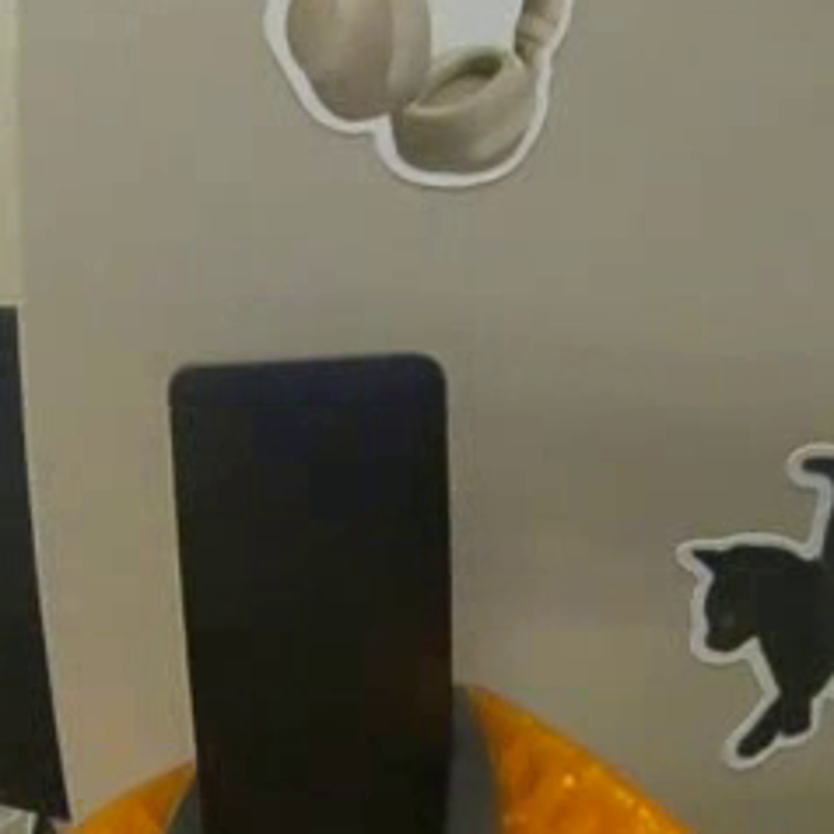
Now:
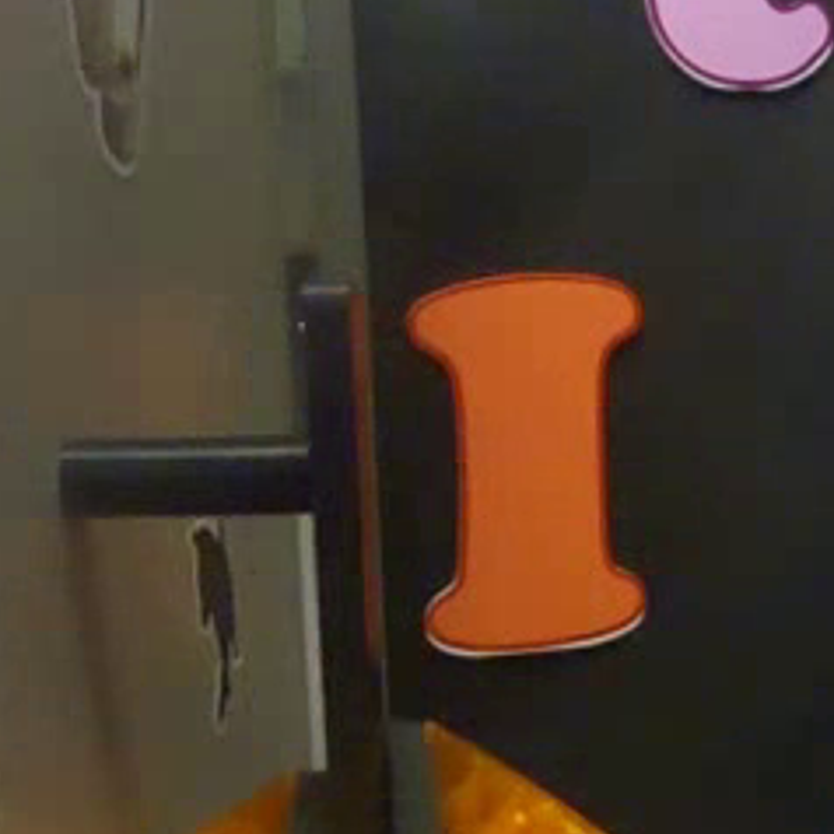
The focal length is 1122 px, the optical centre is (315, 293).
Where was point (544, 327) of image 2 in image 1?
out of view
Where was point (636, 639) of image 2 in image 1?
out of view
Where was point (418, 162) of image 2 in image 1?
out of view
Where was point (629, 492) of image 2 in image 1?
out of view
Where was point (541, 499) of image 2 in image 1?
out of view
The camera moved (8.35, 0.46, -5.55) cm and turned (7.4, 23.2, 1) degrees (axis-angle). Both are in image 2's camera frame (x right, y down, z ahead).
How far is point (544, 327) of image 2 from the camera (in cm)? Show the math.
Match in image 1: out of view, so can't triangulate
Estimated depth ≈ 77.2 cm
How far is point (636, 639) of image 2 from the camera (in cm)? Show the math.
Match in image 1: out of view, so can't triangulate
Estimated depth ≈ 74.1 cm
